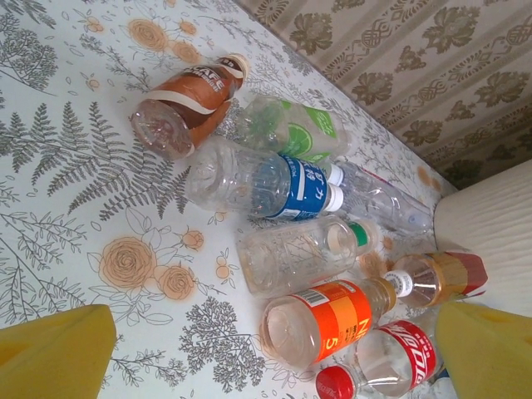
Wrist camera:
Is the orange-label bottle seen at (341, 307) rightward of where the gripper currently is? yes
Is the blue-labelled bottle seen at (235, 178) rightward of where the gripper currently is? no
Is the white-capped bottle seen at (285, 258) rightward of where the gripper currently is? yes
what's the forward distance to the white-capped bottle seen at (285, 258) from the fingertips along the gripper's pointing direction
Answer in a sentence. The approach-axis offset between the TCP and the white-capped bottle seen at (285, 258) is 15.6 cm.
